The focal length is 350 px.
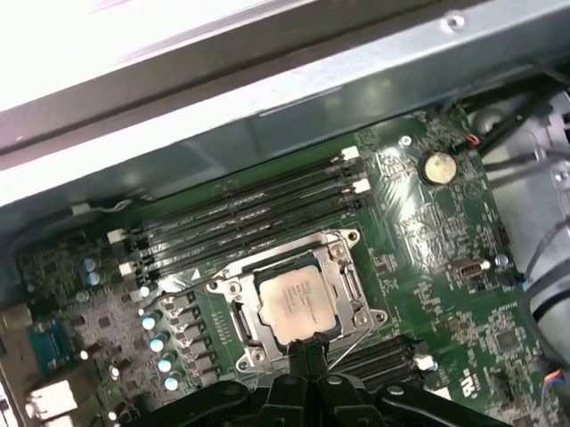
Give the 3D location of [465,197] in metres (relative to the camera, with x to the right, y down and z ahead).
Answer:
(0.119, -0.014, 0.230)

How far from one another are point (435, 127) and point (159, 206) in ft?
0.605

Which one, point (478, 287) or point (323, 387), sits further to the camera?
point (478, 287)

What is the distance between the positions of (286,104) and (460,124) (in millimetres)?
193

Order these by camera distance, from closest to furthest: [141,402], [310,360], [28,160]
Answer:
1. [28,160]
2. [310,360]
3. [141,402]

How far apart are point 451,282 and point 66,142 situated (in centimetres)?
22.9

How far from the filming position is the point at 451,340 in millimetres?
232

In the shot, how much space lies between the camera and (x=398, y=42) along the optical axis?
0.075 meters

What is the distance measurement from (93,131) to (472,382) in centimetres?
26.3

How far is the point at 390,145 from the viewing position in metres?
0.227

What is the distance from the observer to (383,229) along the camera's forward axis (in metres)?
0.229

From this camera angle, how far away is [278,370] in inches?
8.92

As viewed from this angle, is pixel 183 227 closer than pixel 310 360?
No

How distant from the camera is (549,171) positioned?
0.797ft

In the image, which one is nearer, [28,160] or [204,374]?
[28,160]

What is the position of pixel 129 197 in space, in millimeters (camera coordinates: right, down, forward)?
(-90, -13, 206)

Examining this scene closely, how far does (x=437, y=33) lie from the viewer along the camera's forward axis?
0.075 m

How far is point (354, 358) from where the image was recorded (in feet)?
0.745

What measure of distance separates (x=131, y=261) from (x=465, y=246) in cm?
21.2

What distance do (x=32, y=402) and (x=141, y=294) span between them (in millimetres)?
80

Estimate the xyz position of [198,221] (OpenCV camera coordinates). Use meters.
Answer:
(-0.054, 0.002, 0.224)

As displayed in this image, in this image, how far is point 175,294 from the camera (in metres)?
0.226

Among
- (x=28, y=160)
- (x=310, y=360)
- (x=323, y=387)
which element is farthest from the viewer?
(x=310, y=360)
